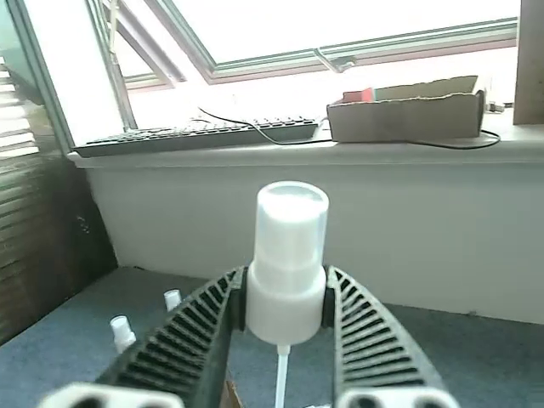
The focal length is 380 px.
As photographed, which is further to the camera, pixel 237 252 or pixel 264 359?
pixel 237 252

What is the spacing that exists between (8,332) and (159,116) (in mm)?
711

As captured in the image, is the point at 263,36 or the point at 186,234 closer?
the point at 186,234

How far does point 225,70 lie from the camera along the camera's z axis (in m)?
0.98

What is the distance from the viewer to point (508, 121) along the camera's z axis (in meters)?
0.47

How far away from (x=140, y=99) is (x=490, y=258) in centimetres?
104.0

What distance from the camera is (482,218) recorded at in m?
0.49

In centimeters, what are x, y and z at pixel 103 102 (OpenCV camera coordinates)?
(-40.5, -23.2, 87.2)

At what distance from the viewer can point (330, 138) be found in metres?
0.52

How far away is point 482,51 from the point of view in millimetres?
758

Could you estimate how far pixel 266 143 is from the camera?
548mm

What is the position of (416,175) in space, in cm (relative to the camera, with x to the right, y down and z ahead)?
(17.5, -3.8, 50.0)

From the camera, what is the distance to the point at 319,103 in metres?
0.94

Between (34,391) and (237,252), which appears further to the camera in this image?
(237,252)

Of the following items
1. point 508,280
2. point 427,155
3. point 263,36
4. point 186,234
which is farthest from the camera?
point 263,36

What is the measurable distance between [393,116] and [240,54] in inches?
24.66

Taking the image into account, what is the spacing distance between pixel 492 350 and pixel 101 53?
93.3cm

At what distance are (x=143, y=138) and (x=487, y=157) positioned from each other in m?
0.50

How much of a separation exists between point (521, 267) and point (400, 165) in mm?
203

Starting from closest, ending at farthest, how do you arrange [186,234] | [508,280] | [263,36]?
[508,280], [186,234], [263,36]

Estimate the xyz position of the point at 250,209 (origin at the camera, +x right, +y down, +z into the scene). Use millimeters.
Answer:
(-53, 8, 642)

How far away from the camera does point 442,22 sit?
754mm

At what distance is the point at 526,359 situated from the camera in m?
0.46
